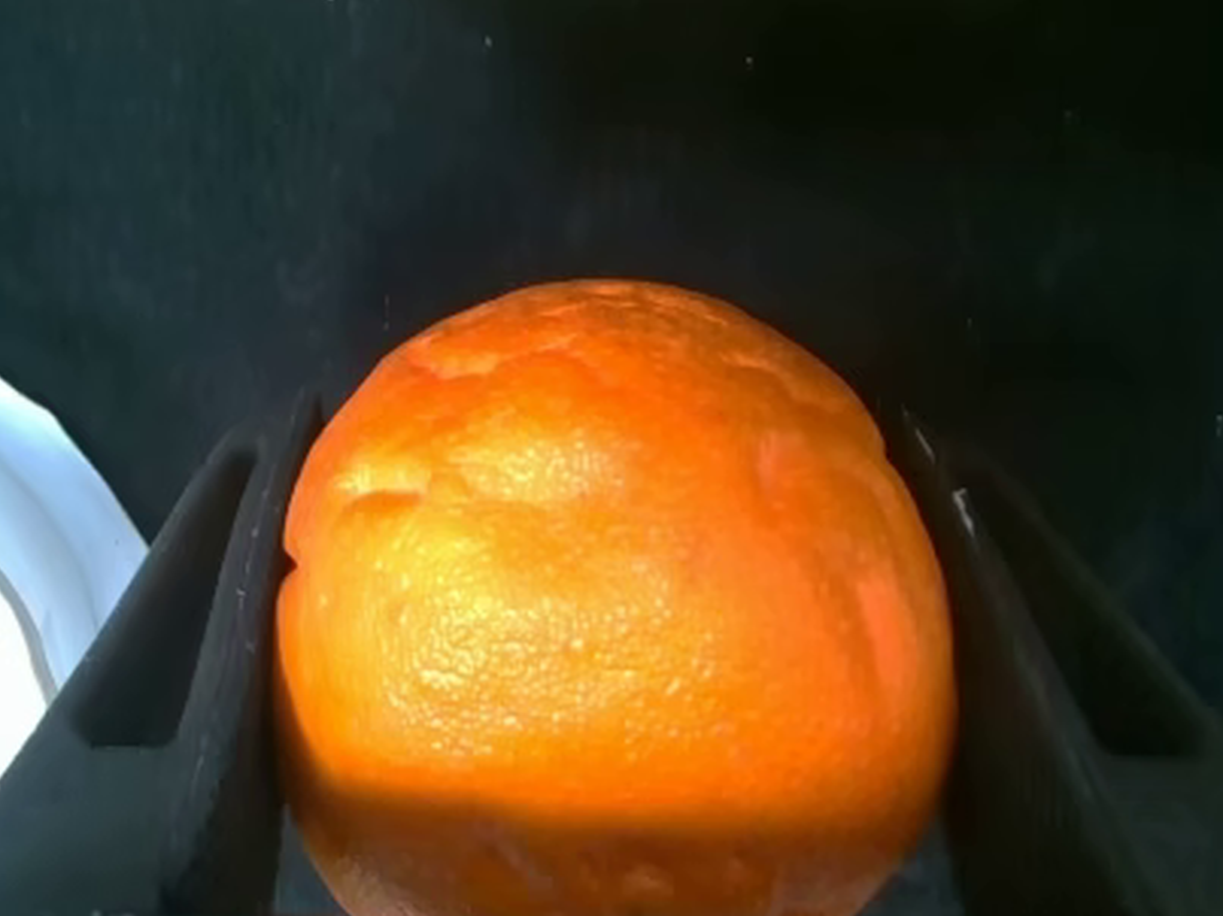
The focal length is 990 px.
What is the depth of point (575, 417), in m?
0.084
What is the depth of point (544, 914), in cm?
7.9
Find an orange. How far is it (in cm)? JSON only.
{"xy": [620, 629], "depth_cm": 7.6}
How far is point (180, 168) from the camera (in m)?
0.122
